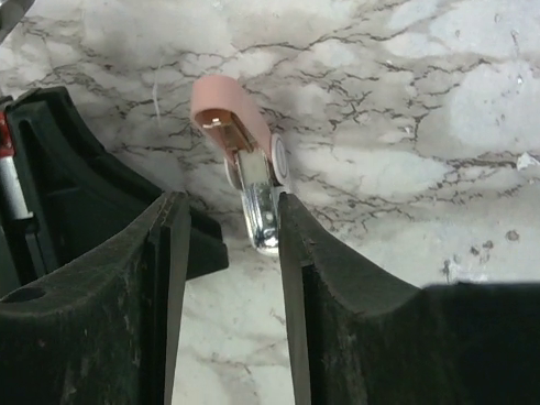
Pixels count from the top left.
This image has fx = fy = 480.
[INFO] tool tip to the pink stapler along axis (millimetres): 49
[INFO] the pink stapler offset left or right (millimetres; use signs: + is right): -3
